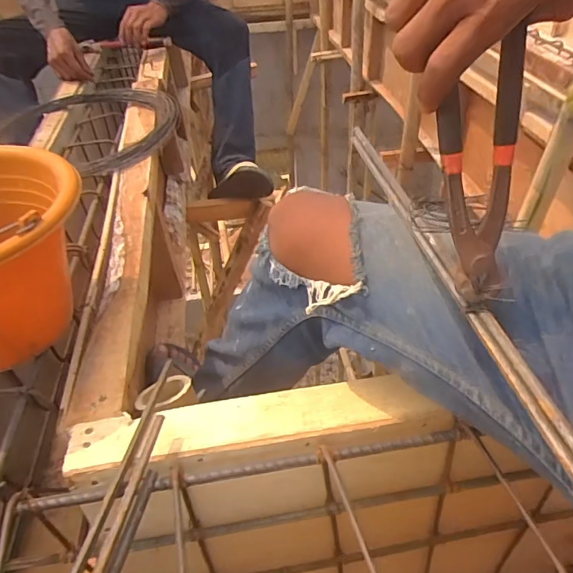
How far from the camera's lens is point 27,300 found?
47.3cm

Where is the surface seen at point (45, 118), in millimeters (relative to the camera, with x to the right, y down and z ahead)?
(-469, -327, 940)

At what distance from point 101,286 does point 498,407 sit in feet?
1.619

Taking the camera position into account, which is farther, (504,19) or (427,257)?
(427,257)

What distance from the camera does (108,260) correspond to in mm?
671

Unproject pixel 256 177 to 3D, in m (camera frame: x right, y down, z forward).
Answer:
(-0.079, -0.282, 1.254)

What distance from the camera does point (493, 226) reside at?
0.328m

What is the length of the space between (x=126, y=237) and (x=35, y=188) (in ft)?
0.556

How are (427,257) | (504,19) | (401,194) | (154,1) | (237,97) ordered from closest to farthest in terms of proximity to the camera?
(504,19)
(427,257)
(401,194)
(154,1)
(237,97)

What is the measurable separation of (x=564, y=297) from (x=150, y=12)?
1.271 m

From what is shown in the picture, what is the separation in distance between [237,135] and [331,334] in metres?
1.052

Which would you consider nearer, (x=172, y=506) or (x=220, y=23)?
(x=172, y=506)

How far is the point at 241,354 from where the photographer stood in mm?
564

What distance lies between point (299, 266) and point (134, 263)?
0.274 metres

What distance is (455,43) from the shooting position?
253mm

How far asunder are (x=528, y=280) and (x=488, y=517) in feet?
1.317

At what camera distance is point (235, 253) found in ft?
4.647

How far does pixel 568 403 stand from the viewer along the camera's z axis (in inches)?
12.52

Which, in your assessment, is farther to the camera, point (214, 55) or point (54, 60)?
point (214, 55)

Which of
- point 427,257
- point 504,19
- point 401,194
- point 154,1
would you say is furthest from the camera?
point 154,1

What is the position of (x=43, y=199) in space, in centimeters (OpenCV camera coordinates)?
(-27.4, -9.8, 54.2)

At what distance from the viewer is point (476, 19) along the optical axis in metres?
0.244

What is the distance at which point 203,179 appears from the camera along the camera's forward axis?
234.0 cm
